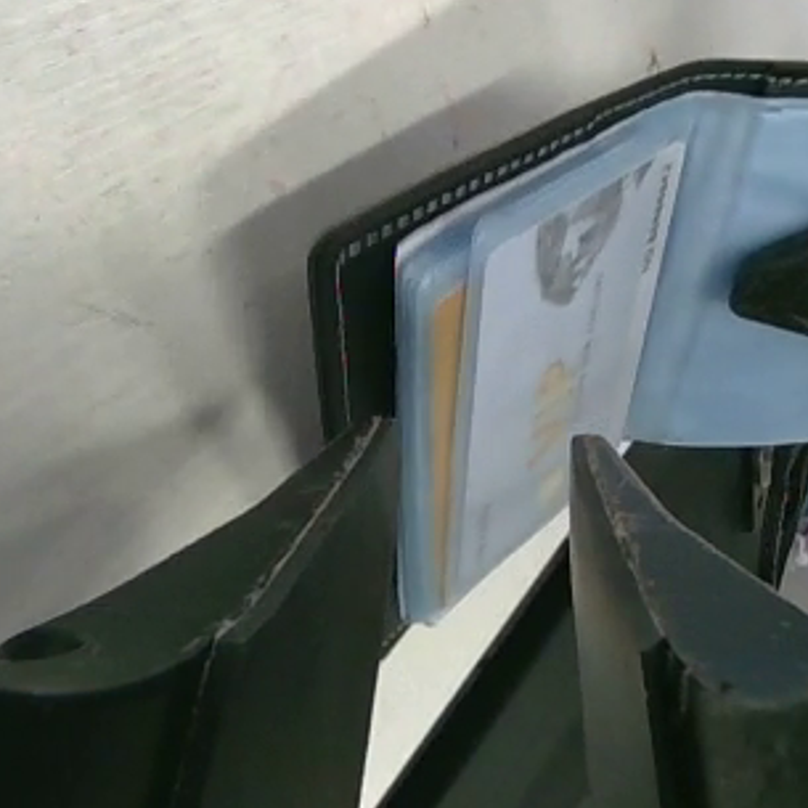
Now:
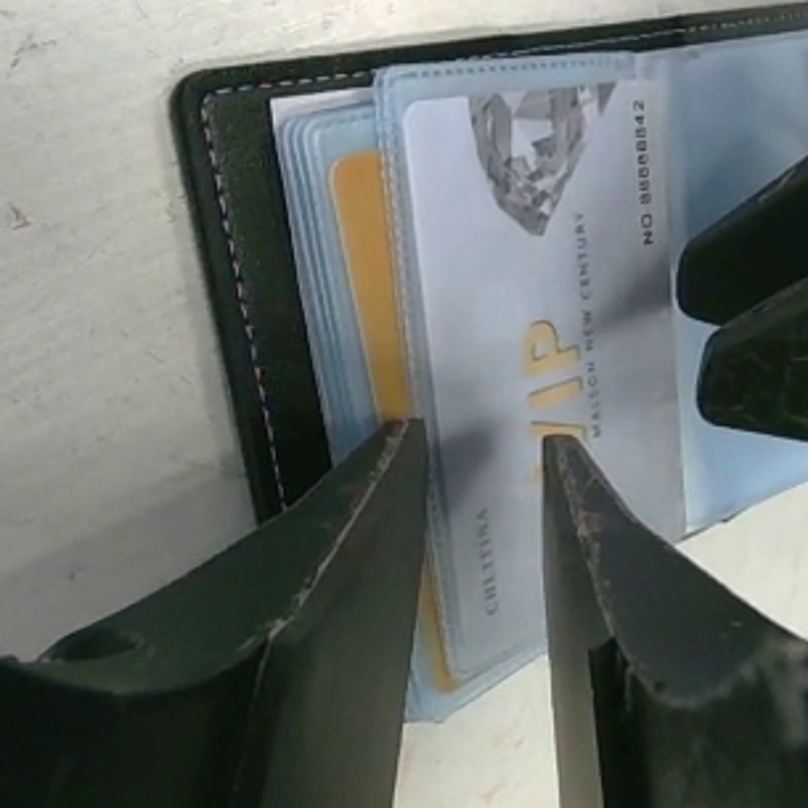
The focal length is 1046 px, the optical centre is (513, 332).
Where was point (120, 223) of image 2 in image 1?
[21, 52]
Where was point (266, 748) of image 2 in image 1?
on the gripper
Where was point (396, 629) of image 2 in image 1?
on the gripper
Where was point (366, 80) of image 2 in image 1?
moved
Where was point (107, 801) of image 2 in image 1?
on the gripper
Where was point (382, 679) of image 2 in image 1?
on the gripper
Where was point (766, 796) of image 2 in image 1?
on the gripper
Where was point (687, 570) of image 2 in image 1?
on the gripper
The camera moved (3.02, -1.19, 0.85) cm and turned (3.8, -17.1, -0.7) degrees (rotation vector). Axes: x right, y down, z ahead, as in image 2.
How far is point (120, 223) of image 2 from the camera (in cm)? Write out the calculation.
Match in image 1: (21, 52)
Lens distortion: small
With the camera's turn undone = (21, 52) rotated by (-3.8, 17.1, 0.7) degrees = (371, 142)
Parallax in x = 371 - 120 = 251 px
Pixels from centre = 371 - 513 = -142 px
Depth = (focal length * move right - pixels from centre * move ahead) / parallax = (1046 * 3.02 - (-142) * 0.85) / 251 = (3158.92 - (-120.7)) / 251 = 3279.62 / 251 = 13.1 cm
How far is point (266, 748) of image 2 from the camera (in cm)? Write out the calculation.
Match in image 1: it moves with the camera, so can't triangulate
Depth by eye: about 6.2 cm
